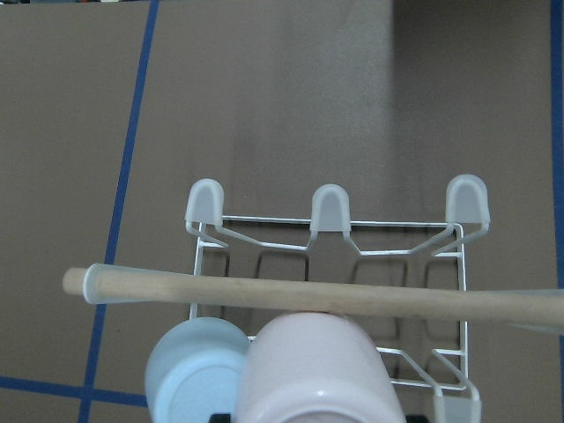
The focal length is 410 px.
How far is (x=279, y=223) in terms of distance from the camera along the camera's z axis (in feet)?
1.22

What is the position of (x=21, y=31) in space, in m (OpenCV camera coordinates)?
(-0.294, -0.202, 0.456)

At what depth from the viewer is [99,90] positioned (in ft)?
1.40

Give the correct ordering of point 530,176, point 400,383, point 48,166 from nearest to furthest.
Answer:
point 400,383, point 530,176, point 48,166

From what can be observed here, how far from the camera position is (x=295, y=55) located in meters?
0.41

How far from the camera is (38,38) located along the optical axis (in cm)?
45.1

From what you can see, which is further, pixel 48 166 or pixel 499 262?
pixel 48 166

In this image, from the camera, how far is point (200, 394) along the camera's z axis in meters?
0.20

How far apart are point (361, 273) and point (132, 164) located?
246 millimetres

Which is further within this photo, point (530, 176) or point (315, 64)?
point (315, 64)

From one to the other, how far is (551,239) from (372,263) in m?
0.15

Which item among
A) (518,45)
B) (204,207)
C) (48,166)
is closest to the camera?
(204,207)

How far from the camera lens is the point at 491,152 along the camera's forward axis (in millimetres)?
364

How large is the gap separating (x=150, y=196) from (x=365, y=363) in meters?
0.30

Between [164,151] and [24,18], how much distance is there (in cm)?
24.3

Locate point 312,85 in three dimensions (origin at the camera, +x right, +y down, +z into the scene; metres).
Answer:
(0.029, -0.122, 0.399)

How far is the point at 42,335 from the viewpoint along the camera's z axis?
380mm

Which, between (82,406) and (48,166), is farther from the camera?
(48,166)

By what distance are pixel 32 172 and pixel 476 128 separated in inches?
17.21

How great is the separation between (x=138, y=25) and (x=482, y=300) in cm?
42.8

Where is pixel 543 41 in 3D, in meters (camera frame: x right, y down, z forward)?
(0.243, -0.158, 0.379)

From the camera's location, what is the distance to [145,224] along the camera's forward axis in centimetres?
39.1

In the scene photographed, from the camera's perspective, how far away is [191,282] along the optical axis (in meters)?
0.20
